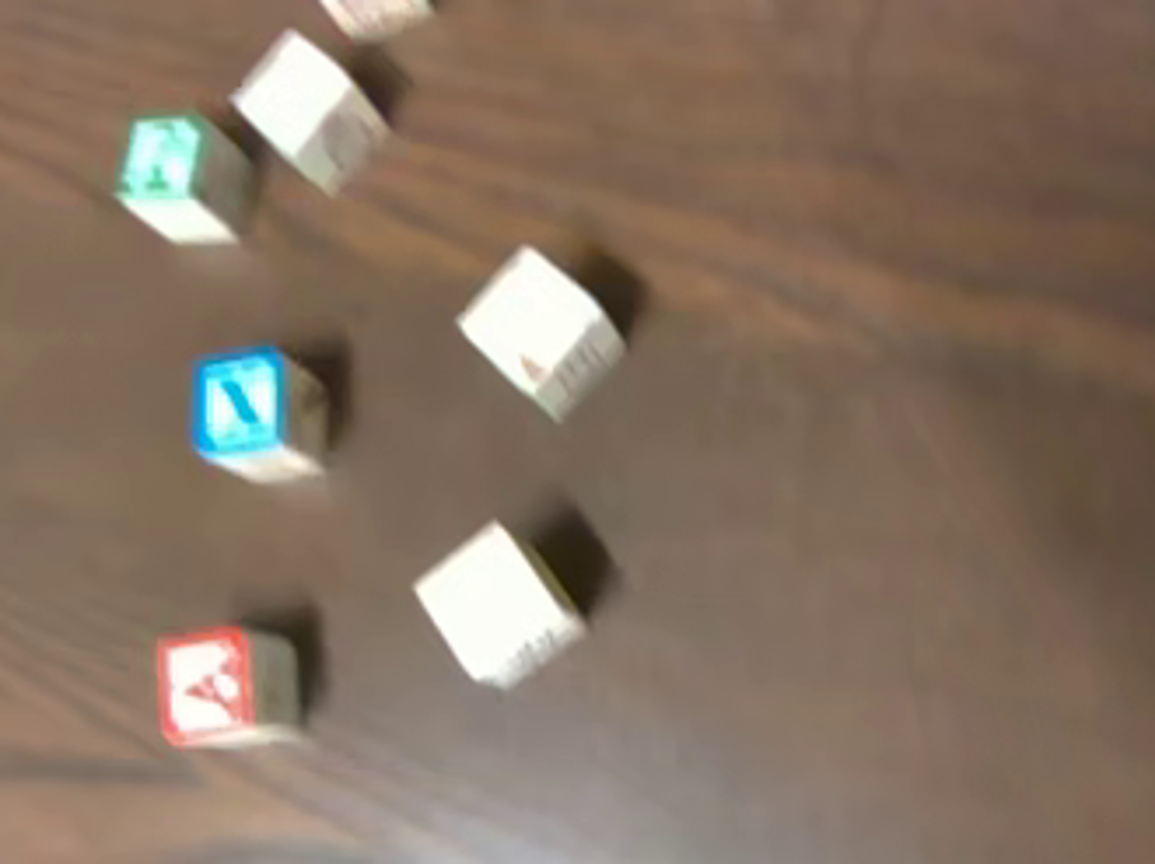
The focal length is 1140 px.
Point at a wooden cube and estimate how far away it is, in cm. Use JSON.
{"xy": [320, 127], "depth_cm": 35.7}
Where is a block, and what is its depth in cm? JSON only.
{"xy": [502, 606], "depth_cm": 30.6}
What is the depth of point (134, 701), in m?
0.382
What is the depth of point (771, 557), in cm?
31.1
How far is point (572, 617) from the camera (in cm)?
31.2
